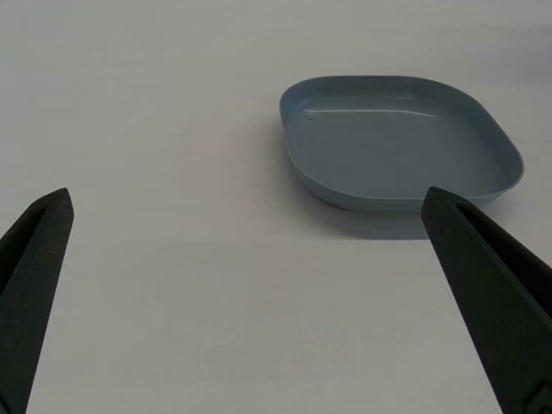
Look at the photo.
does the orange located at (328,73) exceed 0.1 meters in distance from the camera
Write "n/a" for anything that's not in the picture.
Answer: n/a
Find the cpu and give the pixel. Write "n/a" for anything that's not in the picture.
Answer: n/a
